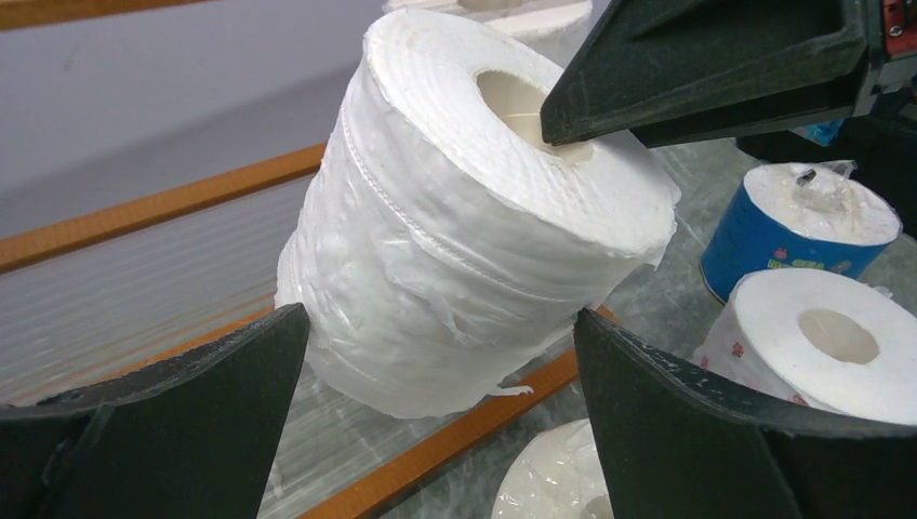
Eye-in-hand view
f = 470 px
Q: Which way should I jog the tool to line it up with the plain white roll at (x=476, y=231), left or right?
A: right
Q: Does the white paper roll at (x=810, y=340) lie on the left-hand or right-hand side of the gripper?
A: right
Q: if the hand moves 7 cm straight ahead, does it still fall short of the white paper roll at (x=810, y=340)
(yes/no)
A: no
